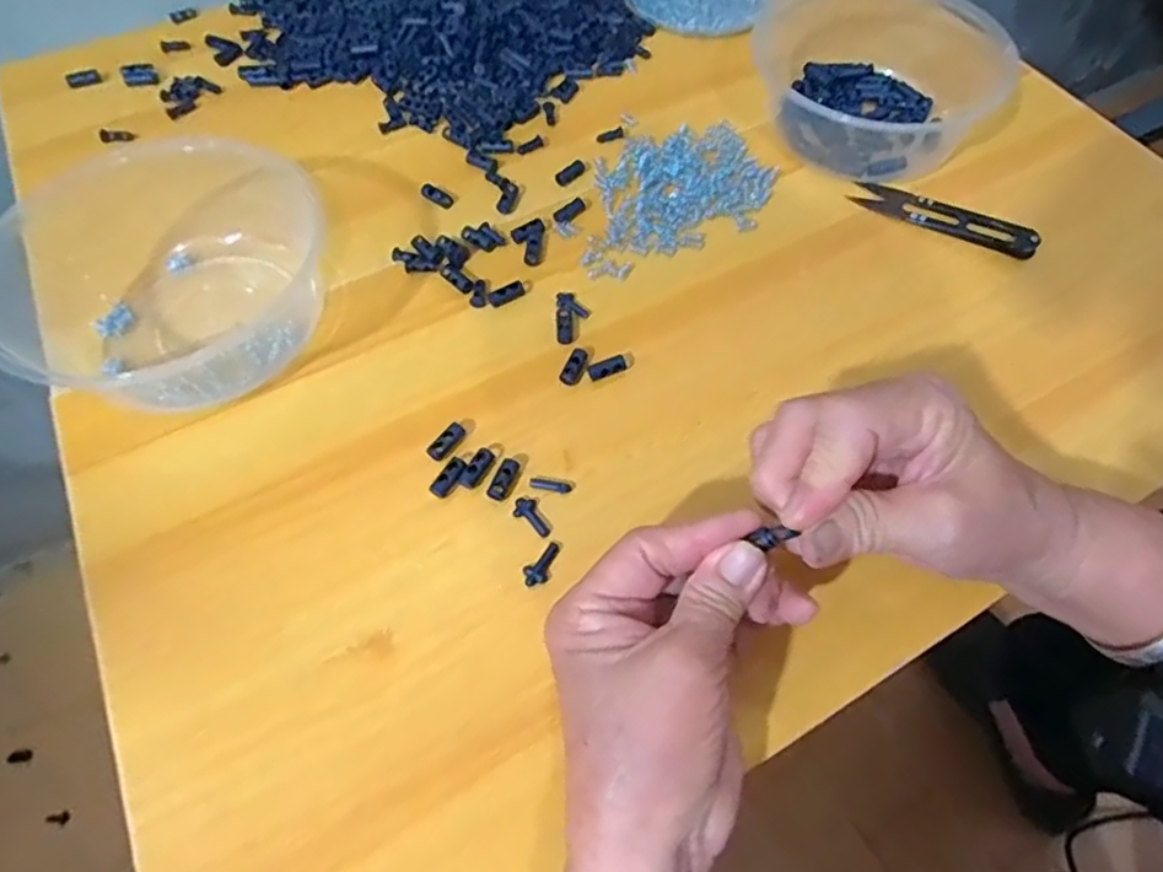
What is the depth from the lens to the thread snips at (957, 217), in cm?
40.9
